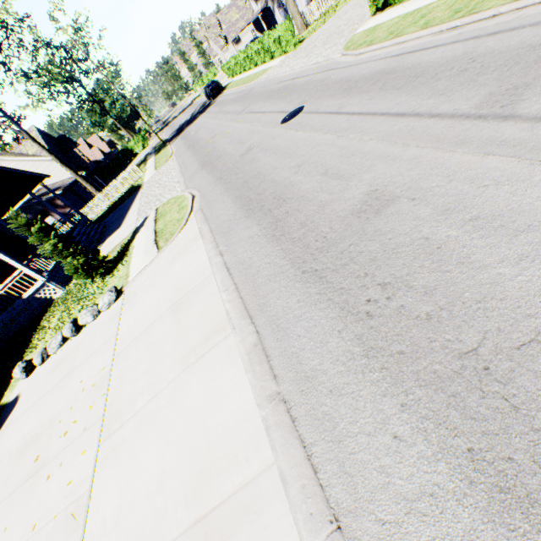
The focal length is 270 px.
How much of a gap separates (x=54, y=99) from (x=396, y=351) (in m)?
59.6

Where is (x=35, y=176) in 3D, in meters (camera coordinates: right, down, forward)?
(-16.26, -6.53, 18.75)

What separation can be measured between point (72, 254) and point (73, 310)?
91.9 inches

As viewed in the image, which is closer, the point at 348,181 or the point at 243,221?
the point at 348,181

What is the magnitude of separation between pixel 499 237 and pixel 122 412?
6469 millimetres

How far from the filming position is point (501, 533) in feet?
6.09

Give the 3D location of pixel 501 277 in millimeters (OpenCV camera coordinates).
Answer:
(2436, 76, 2850)

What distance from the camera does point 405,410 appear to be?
260 centimetres

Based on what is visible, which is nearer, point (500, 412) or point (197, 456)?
point (500, 412)

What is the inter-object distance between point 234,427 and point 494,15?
10.5 m

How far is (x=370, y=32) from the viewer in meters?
11.5

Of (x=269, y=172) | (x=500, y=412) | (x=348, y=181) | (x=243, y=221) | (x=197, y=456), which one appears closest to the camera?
(x=500, y=412)

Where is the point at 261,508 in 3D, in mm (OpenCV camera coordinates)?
(-90, 2426, 2758)

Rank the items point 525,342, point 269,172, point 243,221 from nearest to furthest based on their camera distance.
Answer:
point 525,342 → point 243,221 → point 269,172

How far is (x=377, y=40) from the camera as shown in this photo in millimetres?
10289

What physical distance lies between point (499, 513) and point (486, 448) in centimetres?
40

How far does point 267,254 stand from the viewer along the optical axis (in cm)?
559

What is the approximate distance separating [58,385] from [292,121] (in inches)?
449

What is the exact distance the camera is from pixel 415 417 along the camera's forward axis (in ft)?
8.29

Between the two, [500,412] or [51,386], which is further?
[51,386]

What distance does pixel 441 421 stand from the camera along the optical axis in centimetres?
240

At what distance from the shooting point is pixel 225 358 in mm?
4363

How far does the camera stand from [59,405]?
6.66 meters
